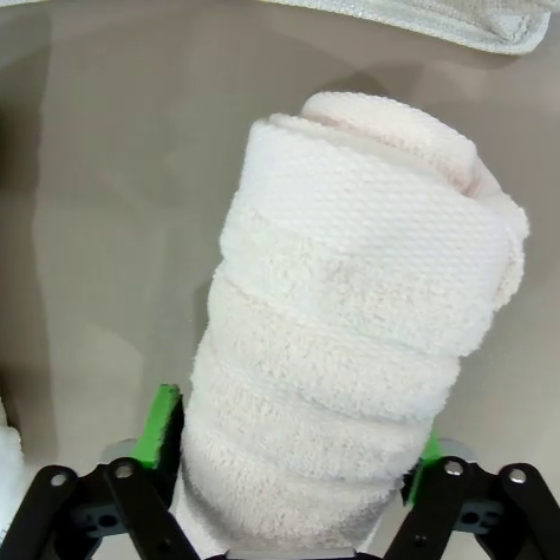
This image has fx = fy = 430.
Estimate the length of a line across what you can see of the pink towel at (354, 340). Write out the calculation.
True size ≈ 6.0 cm
Edges: (208, 310), (459, 362)
Size in pixels = √((459 − 208)² + (362 − 310)²) = 256 px
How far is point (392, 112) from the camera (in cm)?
8.6
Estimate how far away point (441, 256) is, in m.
0.08
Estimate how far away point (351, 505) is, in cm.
9.6
